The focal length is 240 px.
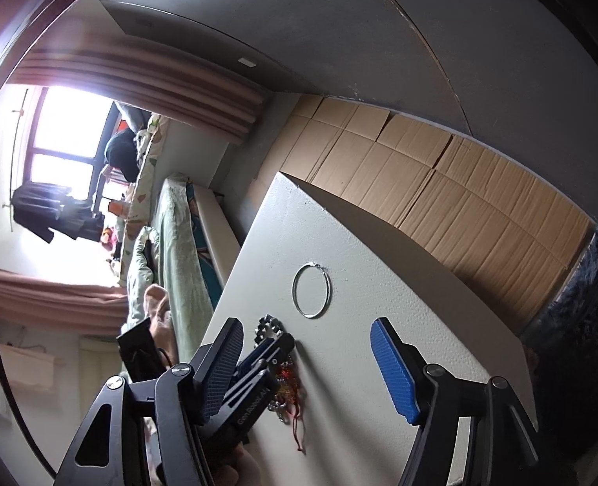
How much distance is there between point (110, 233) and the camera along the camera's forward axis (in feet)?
6.734

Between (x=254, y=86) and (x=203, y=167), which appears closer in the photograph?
(x=254, y=86)

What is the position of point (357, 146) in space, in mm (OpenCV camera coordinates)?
(203, -343, 788)

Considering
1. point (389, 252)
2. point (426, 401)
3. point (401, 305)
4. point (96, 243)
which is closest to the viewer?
point (426, 401)

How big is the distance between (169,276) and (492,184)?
971 millimetres

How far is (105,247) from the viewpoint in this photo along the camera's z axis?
79.68 inches

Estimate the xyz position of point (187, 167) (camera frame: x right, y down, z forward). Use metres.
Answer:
(-0.782, -0.543, 1.524)

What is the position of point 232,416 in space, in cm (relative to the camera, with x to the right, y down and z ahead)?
(-4.4, 11.0, 12.2)

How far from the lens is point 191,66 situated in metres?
1.044

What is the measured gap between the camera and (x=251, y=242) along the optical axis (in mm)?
322

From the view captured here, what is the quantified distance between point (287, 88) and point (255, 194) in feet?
2.123

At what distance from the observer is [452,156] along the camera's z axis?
0.519 metres

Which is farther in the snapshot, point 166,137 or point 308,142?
point 166,137

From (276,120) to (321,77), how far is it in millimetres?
591

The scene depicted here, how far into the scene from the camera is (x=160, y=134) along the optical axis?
128.9 centimetres

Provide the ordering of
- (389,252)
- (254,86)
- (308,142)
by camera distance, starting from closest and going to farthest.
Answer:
(389,252), (308,142), (254,86)

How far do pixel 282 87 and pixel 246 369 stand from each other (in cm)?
144.7

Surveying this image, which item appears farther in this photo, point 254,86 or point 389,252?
point 254,86

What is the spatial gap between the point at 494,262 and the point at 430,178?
27.8cm

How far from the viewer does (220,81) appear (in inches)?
46.58

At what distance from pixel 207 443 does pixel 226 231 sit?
3.633ft

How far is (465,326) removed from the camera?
12.8 cm

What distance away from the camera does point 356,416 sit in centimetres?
15.1
